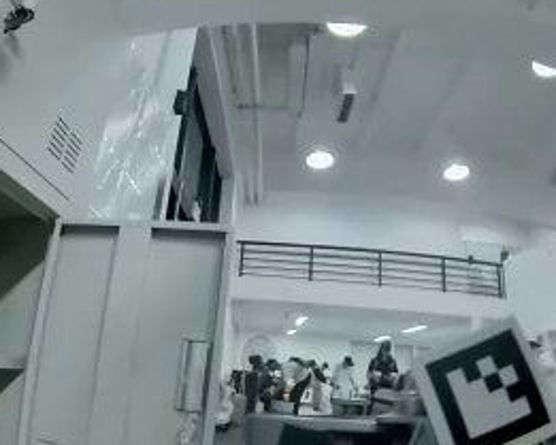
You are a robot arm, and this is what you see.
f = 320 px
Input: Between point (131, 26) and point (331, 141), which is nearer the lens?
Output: point (131, 26)
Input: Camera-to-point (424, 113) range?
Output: 5.56 m
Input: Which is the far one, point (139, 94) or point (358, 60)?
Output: point (358, 60)
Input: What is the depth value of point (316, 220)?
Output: 7.00 m
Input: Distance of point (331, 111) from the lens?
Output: 5.65 m
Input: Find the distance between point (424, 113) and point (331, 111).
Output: 1.56 m
